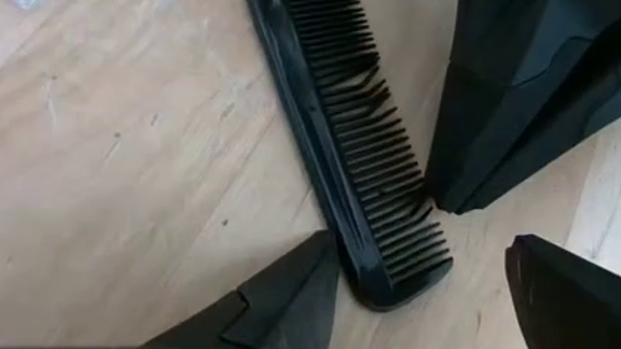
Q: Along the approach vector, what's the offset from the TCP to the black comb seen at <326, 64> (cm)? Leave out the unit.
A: 1.8
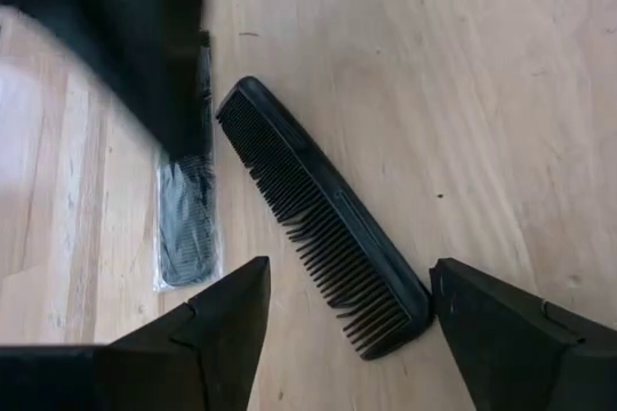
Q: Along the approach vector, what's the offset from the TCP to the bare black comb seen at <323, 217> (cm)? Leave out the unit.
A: 2.2
